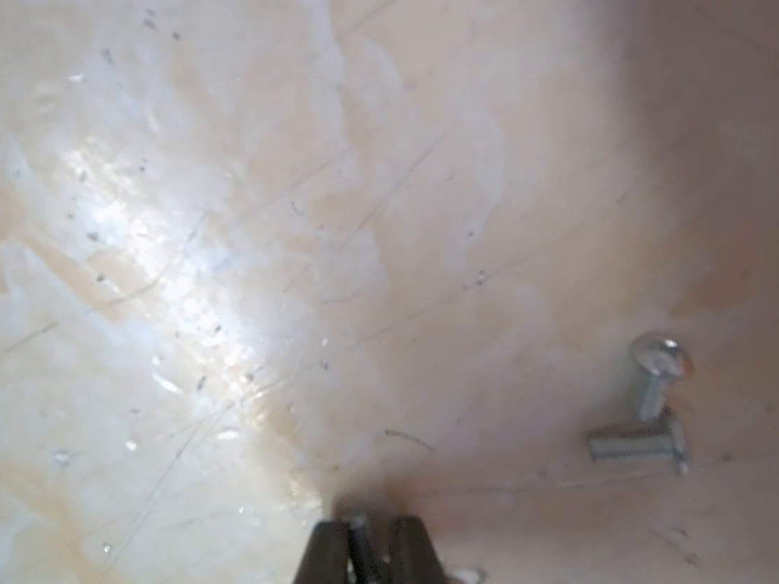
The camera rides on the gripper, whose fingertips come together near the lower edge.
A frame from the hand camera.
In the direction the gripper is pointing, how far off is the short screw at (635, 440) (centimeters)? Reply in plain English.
Measured along the approach axis, the fingertips are short of the short screw at (635, 440) by 0.6 cm.
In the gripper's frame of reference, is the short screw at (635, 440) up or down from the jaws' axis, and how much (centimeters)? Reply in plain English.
The up/down offset of the short screw at (635, 440) from the tool axis, in the gripper's own frame, is 2.4 cm up.
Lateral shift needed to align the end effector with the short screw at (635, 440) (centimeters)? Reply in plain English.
The side offset from the fingertips to the short screw at (635, 440) works out to 5.1 cm to the right.
